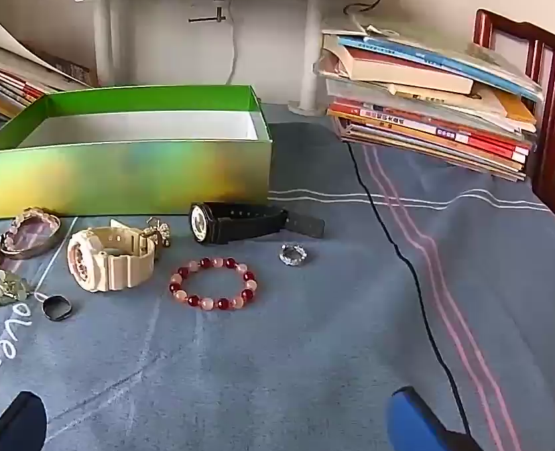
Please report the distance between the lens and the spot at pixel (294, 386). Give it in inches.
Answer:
8.7 inches
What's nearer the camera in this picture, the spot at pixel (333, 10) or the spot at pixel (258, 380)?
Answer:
the spot at pixel (258, 380)
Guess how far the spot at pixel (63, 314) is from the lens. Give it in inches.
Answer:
9.6 inches
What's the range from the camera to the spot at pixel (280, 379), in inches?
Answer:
8.8 inches
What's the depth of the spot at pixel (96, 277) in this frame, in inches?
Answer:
9.9 inches
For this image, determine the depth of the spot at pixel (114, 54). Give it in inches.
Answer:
24.6 inches
